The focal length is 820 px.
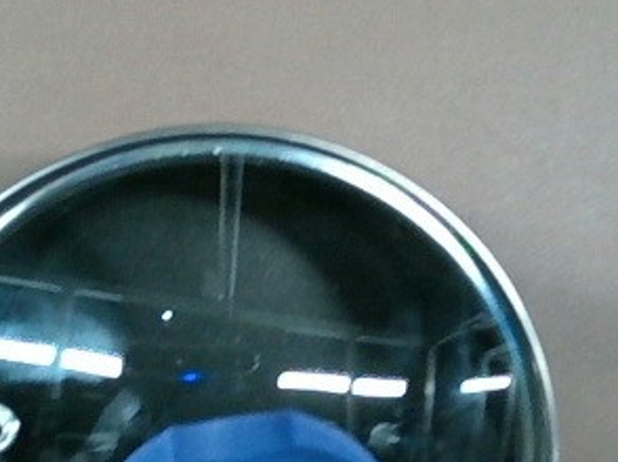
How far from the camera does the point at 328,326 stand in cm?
22.9

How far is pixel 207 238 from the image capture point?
0.224m

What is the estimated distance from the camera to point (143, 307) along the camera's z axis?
8.52 inches

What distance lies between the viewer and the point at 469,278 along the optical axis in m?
0.204

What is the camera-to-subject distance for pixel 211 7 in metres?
0.274

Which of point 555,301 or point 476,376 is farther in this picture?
point 555,301

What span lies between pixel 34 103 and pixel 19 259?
88mm

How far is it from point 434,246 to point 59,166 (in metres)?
0.092

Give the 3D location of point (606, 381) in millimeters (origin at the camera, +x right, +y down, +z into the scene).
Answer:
(112, 57, 301)

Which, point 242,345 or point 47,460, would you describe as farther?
point 242,345

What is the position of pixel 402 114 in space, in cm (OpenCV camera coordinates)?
(3.2, -4.0, 28.5)

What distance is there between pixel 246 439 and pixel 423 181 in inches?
6.36

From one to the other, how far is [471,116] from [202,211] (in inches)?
4.51

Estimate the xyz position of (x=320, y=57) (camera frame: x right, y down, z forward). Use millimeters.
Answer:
(4, -58, 280)

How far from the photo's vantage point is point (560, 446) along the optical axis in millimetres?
300

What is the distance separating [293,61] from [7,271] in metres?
0.127

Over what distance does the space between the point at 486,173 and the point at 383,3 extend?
6.9cm

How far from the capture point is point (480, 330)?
207mm

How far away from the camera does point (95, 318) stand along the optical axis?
208 millimetres

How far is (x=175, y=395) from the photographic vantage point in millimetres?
213

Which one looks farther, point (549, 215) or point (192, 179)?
point (549, 215)

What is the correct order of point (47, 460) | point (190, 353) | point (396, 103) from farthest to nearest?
point (396, 103) → point (190, 353) → point (47, 460)

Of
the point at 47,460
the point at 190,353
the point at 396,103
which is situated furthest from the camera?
the point at 396,103
